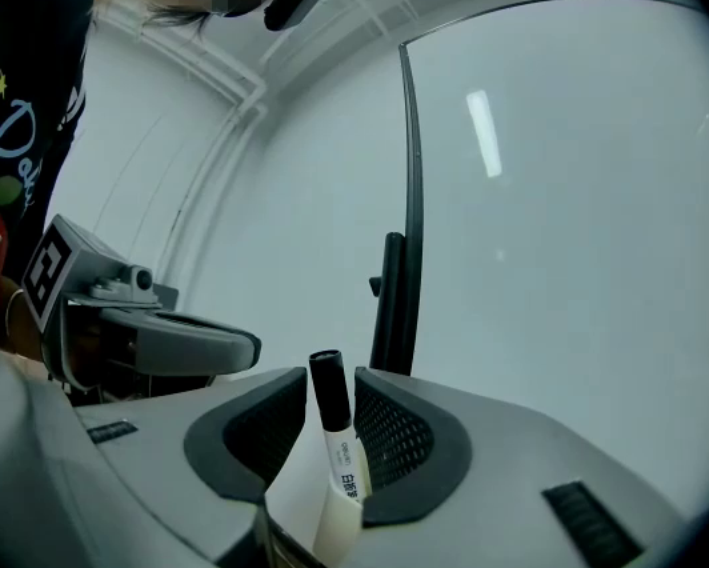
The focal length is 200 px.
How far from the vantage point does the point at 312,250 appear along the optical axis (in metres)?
0.761

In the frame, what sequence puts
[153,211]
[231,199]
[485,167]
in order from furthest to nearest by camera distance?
[231,199], [153,211], [485,167]

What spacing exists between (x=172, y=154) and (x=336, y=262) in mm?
1471

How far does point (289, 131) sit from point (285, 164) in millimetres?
446

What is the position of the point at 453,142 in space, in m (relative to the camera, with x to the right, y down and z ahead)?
(0.318, -0.430, 0.508)

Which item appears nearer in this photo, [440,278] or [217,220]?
[440,278]

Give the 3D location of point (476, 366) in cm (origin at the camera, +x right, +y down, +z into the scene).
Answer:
(25.1, 17.0, 37.4)

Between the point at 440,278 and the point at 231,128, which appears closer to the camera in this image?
the point at 440,278

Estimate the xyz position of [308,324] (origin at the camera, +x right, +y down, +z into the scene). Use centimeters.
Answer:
(-15.7, 14.2, 67.7)

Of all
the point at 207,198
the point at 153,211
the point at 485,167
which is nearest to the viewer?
the point at 485,167

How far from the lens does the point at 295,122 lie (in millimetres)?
1262

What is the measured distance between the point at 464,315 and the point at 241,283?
107.6 centimetres

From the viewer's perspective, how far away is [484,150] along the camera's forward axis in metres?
0.445

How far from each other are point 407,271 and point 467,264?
1.029 ft

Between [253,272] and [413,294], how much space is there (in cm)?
98.5

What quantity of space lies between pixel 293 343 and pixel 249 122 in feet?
6.183

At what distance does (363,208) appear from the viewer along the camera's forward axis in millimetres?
667

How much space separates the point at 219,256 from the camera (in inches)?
51.42

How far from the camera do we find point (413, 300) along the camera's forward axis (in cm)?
19.4

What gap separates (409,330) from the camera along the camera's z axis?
190 mm

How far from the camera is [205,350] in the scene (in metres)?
0.103

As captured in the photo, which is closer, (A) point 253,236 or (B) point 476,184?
(B) point 476,184

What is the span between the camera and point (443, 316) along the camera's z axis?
442mm
